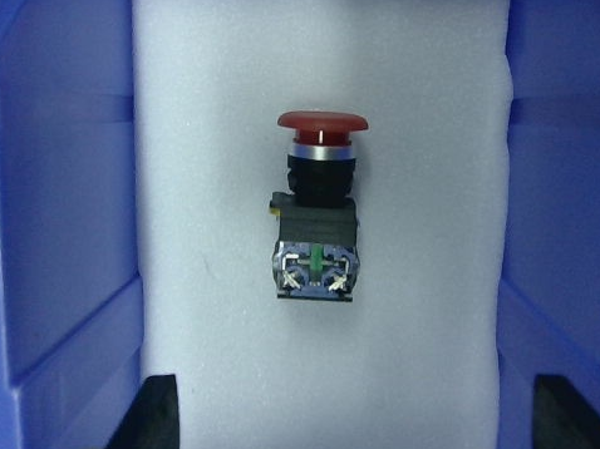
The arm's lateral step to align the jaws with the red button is 1.1 cm to the left.
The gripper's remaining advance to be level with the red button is 8.4 cm.
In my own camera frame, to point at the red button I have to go up.
